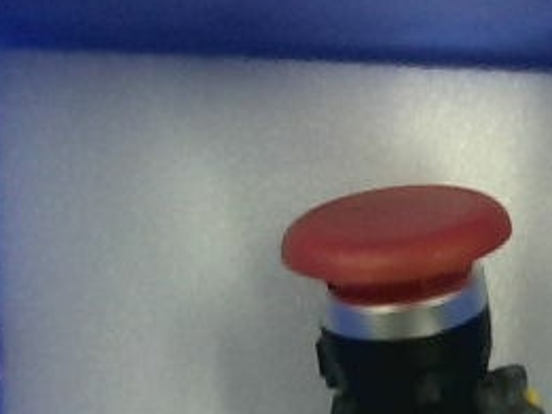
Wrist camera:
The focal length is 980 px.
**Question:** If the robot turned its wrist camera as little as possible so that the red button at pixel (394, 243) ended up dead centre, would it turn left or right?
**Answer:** Right

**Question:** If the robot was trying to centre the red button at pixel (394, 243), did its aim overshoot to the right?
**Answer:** No

